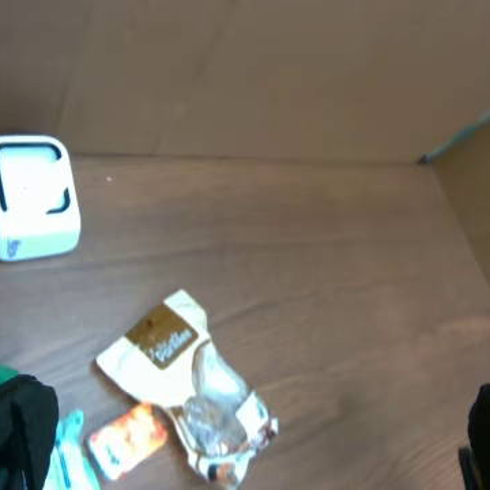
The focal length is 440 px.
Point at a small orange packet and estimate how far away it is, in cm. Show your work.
Location: (125, 441)
Edge pixels: (115, 420), (140, 461)
Apparent size = √((140 − 115)² + (461 − 420)²) = 48 px
Physical size ≈ 5.1 cm
Depth = focal length × physical size / apparent size = 440 × 5.1 / 48 = 46.8 cm
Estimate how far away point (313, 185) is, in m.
0.844
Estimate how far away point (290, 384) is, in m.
0.641
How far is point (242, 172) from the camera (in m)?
0.763
